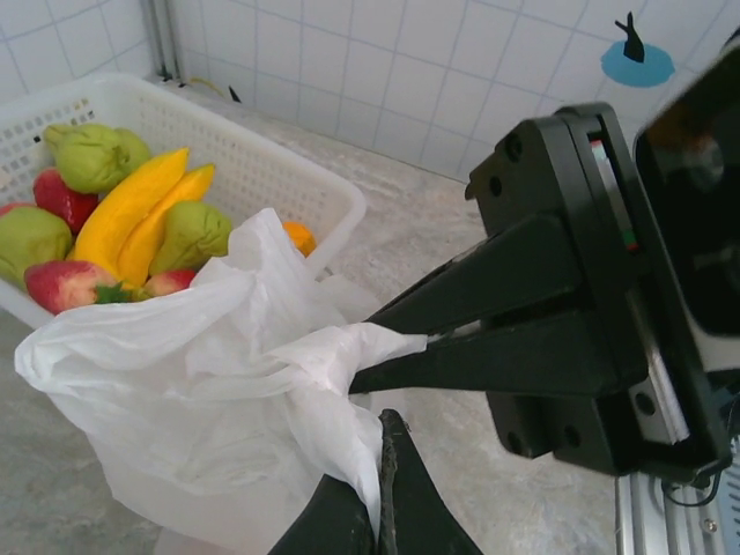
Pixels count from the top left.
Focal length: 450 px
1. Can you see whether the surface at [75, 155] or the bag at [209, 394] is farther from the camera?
The surface at [75, 155].
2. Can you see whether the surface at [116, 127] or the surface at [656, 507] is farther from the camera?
The surface at [116, 127].
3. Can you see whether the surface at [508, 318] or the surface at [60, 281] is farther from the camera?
The surface at [60, 281].
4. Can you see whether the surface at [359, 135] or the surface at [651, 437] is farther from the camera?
The surface at [359, 135].
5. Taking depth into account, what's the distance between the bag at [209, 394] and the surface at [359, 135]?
Approx. 68cm.
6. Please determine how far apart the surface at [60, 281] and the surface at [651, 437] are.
Approx. 35cm.
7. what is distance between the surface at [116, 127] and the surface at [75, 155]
Approx. 12cm.
